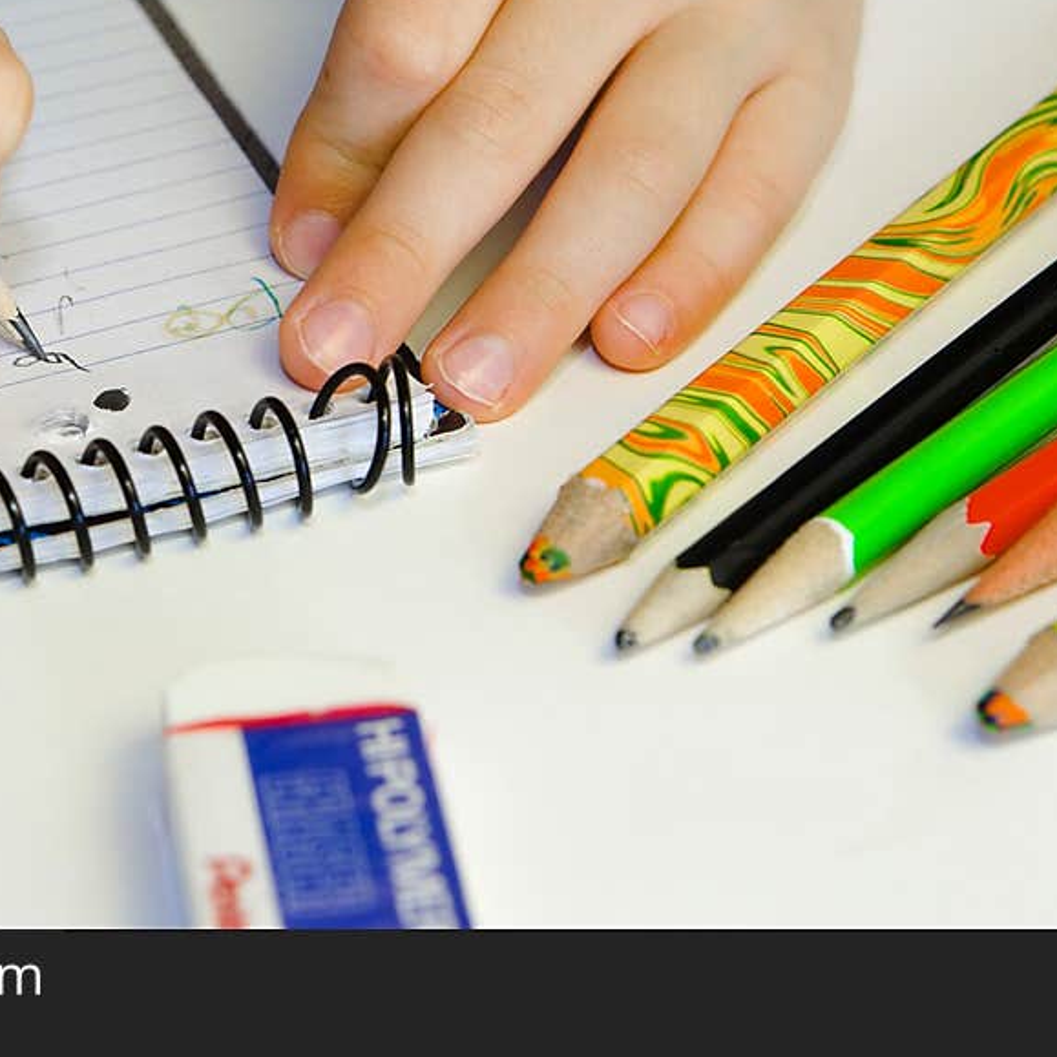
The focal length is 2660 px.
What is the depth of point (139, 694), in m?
0.273
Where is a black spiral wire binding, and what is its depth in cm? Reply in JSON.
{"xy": [75, 515], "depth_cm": 28.1}
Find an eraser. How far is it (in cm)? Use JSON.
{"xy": [307, 798], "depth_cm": 24.6}
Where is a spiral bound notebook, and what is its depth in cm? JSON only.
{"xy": [103, 320], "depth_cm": 31.1}
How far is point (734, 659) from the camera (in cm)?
27.1
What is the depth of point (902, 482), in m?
0.274
